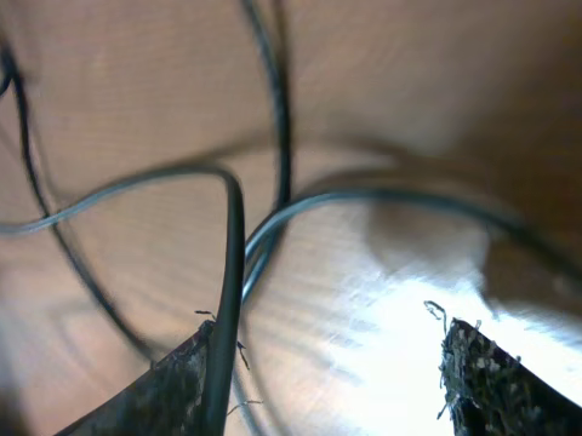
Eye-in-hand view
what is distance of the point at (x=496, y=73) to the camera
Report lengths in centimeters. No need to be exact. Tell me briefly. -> Measured from the camera, the point at (x=496, y=73) is 9 cm away.
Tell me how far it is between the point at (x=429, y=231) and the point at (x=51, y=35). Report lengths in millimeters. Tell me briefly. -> The distance from the point at (x=429, y=231) to the point at (x=51, y=35) is 218 mm.
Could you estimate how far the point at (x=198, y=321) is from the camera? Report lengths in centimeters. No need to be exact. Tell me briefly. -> The z-distance from the camera to the point at (x=198, y=321) is 19 cm.
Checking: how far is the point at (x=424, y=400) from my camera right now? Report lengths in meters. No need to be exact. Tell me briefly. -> The point at (x=424, y=400) lies at roughly 0.12 m from the camera.
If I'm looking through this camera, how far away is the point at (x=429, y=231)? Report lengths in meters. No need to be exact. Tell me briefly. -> From the viewpoint of this photo, the point at (x=429, y=231) is 0.11 m away.
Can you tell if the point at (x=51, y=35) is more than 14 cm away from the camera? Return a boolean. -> true
